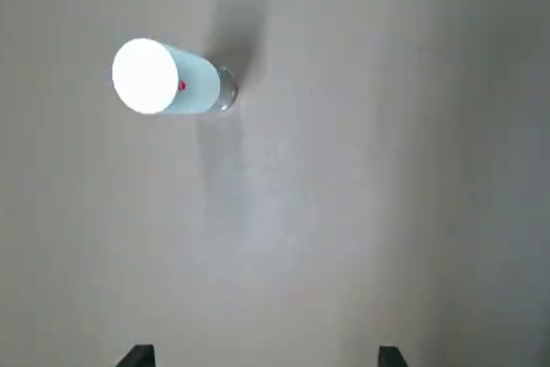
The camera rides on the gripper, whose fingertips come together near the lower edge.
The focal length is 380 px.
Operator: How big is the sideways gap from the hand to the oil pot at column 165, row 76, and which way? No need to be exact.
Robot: Probably 10 cm left.
